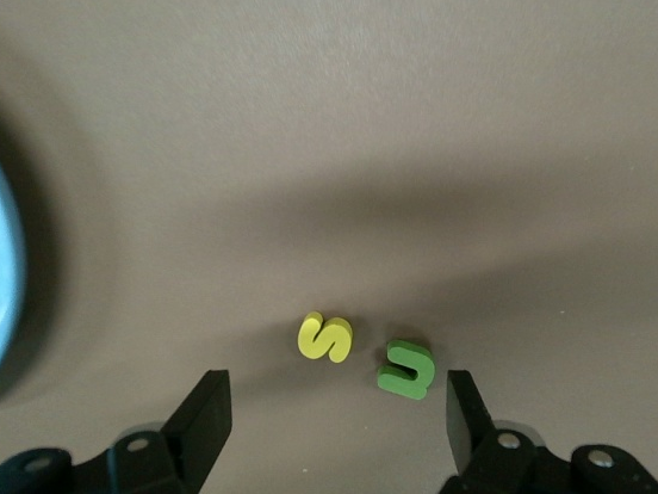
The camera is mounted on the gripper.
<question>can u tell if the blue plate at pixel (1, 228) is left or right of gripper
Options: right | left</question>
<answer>left</answer>
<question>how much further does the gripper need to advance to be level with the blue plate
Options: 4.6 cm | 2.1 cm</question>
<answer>2.1 cm</answer>
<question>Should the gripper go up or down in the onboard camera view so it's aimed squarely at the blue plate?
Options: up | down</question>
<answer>up</answer>
